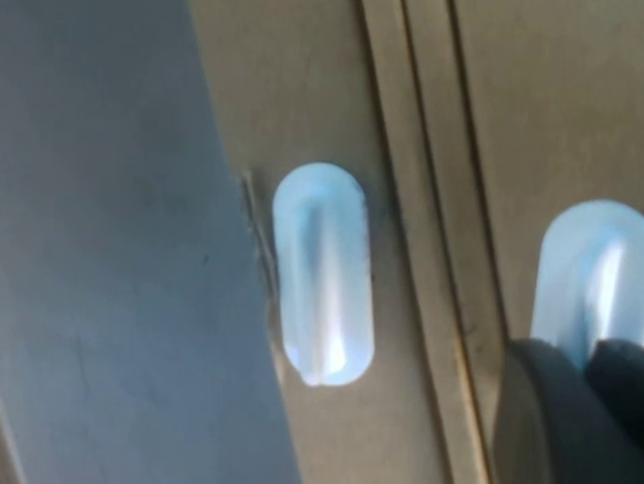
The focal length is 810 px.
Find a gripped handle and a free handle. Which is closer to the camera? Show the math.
Gripped handle: at (596, 271), depth: about 11.9 cm
Free handle: at (324, 271), depth: about 14.1 cm
Comparison: 11.9 < 14.1
Closer to the camera: gripped handle
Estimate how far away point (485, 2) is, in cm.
12.4
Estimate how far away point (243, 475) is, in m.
0.172
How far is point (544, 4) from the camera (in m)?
0.122
